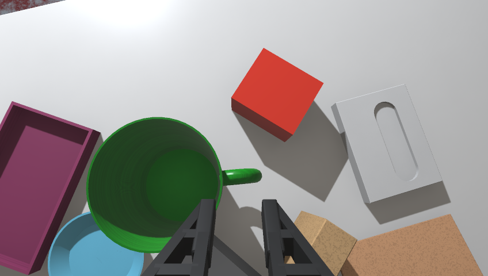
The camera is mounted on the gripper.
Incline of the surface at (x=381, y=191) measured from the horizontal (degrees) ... 0°
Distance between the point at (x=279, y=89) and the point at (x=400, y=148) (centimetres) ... 13.0 cm
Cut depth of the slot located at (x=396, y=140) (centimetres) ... 0.4 cm
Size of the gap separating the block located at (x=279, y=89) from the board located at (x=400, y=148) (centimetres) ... 2.1 cm
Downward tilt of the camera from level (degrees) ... 80°
